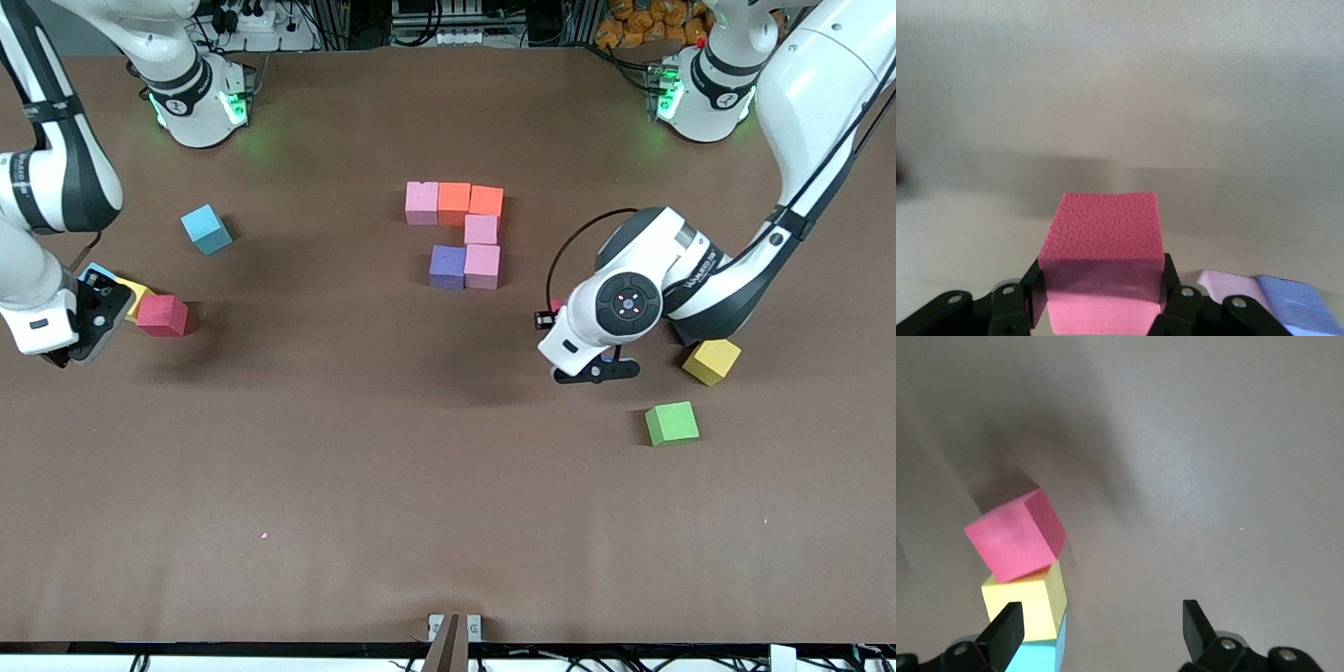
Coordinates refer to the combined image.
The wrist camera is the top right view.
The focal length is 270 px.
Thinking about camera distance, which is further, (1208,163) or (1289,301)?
(1289,301)

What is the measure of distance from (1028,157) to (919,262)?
0.664 ft

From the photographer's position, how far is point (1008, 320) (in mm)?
88

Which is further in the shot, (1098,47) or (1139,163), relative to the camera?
(1139,163)

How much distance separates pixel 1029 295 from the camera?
0.12 metres

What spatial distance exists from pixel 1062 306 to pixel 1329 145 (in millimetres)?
243

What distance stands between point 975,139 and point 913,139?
0.06 metres

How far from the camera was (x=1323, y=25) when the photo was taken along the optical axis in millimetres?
189

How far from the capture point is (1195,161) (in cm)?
23.9

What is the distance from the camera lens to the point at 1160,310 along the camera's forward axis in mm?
139

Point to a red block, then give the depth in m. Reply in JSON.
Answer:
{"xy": [1103, 269], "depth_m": 0.127}

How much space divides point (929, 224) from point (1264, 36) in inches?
13.95

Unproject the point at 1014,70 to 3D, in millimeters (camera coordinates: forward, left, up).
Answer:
(210, 84, 78)

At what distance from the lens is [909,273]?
321mm

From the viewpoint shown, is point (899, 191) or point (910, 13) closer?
point (910, 13)

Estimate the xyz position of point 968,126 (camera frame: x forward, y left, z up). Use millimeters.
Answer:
(233, 133, 38)

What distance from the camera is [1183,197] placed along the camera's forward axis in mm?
257

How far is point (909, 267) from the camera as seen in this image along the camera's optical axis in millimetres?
316
